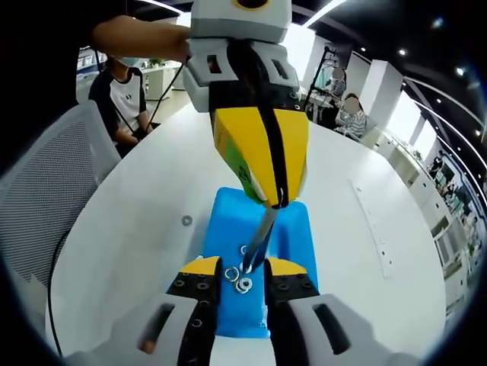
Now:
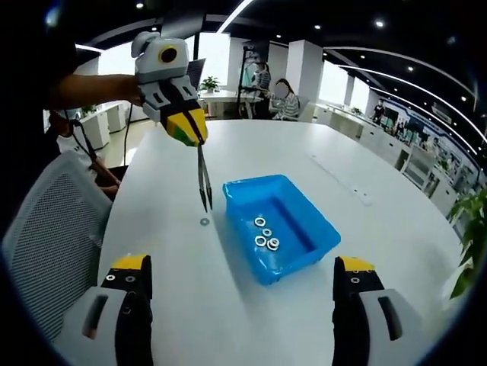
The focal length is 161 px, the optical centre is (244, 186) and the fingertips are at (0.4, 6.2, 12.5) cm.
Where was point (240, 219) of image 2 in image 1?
[217, 236]
